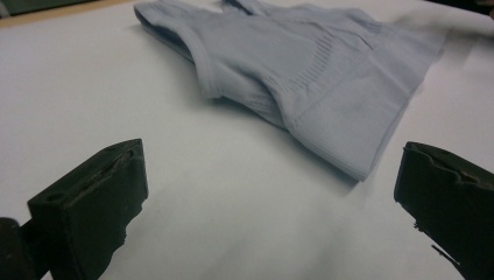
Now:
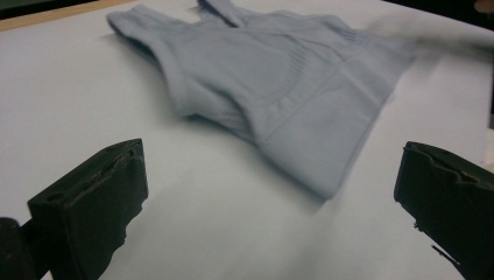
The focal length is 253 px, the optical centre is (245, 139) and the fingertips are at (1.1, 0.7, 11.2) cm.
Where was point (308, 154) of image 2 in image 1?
[338, 136]
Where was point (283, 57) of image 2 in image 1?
[310, 44]
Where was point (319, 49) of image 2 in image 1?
[347, 37]
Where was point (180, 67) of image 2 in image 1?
[207, 50]
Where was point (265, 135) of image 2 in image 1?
[294, 117]
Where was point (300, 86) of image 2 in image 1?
[327, 72]
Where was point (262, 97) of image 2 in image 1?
[290, 81]
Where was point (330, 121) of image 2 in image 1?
[359, 107]
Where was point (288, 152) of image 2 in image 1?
[318, 133]
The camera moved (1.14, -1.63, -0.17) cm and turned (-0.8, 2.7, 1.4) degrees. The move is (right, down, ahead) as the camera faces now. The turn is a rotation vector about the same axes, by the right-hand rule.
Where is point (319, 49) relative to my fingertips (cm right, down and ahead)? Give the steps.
Match in image 1: (347, 37)
Lens distortion: small
Corrected for the turn = (347, 37) rotated by (0.8, -2.7, -1.4) degrees = (331, 32)
Disparity in y = 32 − 49 = -17 px
Pixels from centre = 32 − 139 = -107 px
Depth = (focal length × move down − pixels from centre × move ahead) ÷ disparity = (253 × (-1.63) − (-107) × (-0.17)) ÷ (-17) = (-412.39 − 18.19) ÷ (-17) = -430.58 ÷ (-17) = 25.3 cm
Right of the camera = (x − centre x) × depth ÷ focal length = (319 − 245) × 25.3 ÷ 253 = 7.4 cm
Down from the camera = (y − centre y) × depth ÷ focal length = (49 − 139) × 25.3 ÷ 253 = -9.0 cm
From the fingertips = (right, down, depth) − fingertips = (7.4, -9.0, 25.3) − (1.1, 0.7, 11.2) = (6.3, -9.7, 14.1) cm
Between the fingers? no
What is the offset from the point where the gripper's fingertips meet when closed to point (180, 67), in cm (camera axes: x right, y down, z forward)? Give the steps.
Match in image 1: (207, 50)
Lens distortion: small
Corrected for the turn = (207, 50) rotated by (0.8, -2.7, -1.4) degrees = (192, 46)
Disparity in y = 46 − 67 = -21 px
Pixels from centre = 46 − 139 = -93 px
Depth = (focal length × move down − pixels from centre × move ahead) ÷ disparity = (253 × (-1.63) − (-93) × (-0.17)) ÷ (-21) = (-412.39 − 15.81) ÷ (-21) = -428.2 ÷ (-21) = 20.4 cm
Right of the camera = (x − centre x) × depth ÷ focal length = (180 − 245) × 20.4 ÷ 253 = -5.2 cm
Down from the camera = (y − centre y) × depth ÷ focal length = (67 − 139) × 20.4 ÷ 253 = -5.8 cm
From the fingertips = (right, down, depth) − fingertips = (-5.2, -5.8, 20.4) − (1.1, 0.7, 11.2) = (-6.3, -6.5, 9.2) cm
Between the fingers? no
